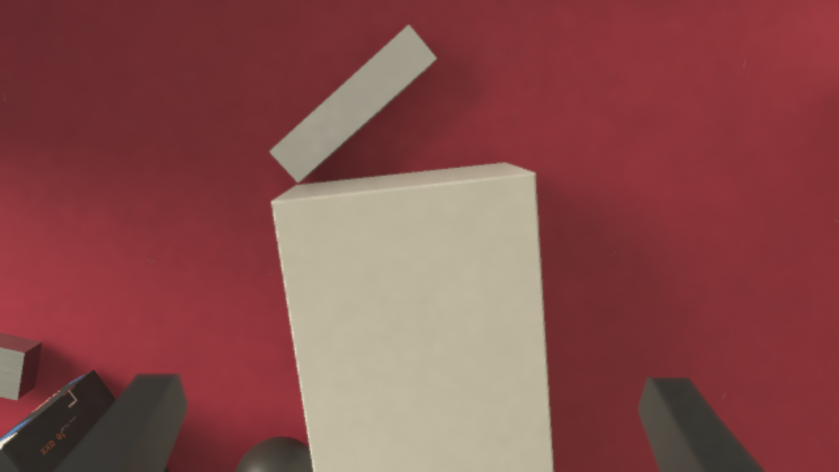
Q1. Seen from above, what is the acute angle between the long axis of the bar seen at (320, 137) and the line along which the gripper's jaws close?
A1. 42 deg

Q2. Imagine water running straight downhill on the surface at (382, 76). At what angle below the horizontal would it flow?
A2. 0 deg

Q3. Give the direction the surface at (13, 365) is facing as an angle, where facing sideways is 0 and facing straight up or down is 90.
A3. 90 deg

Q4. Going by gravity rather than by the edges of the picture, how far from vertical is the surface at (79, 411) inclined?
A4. 0 deg

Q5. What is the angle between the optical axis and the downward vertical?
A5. 12 deg

